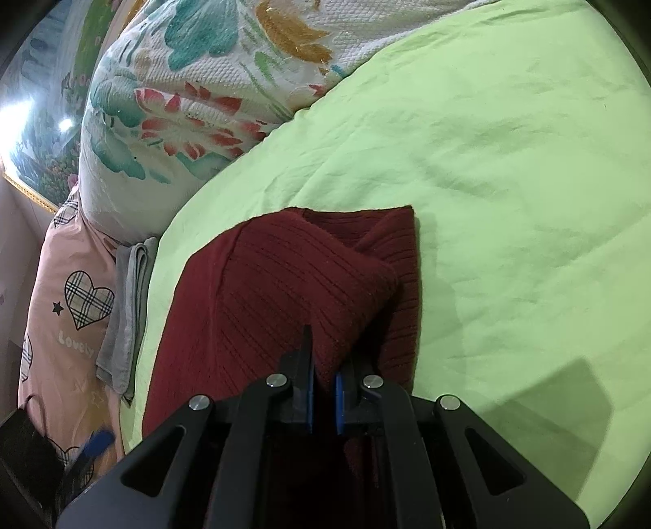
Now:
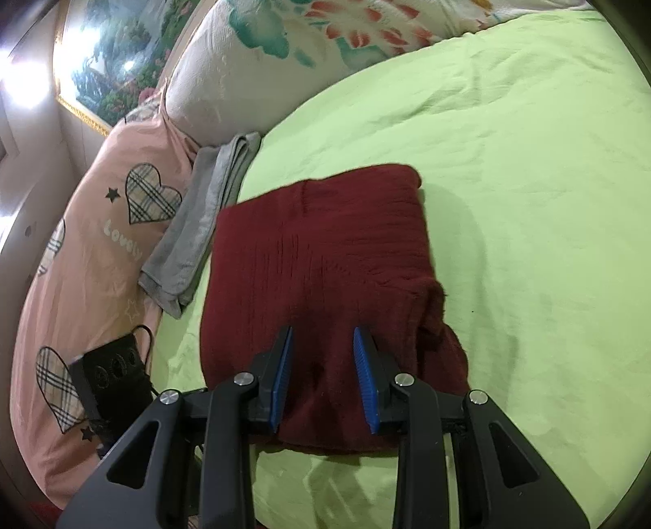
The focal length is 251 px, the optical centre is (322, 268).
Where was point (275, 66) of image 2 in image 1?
[141, 185]
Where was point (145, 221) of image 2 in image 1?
[89, 324]
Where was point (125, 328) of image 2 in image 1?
[96, 414]
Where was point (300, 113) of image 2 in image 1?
[173, 228]
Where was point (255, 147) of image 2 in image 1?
[153, 254]
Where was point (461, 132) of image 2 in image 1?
hidden
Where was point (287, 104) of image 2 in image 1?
[165, 214]
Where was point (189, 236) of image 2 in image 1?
[121, 341]
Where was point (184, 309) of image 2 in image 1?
[131, 402]
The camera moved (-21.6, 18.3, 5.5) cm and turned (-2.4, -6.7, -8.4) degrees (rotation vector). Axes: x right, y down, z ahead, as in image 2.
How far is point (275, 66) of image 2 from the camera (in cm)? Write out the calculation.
Same point in image 1: (141, 185)
Lens distortion: too large to triangulate
Depth ~ 40.6 cm
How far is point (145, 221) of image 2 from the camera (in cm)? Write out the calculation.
Same point in image 1: (89, 324)
Lens distortion: too large to triangulate
Depth ~ 57.8 cm
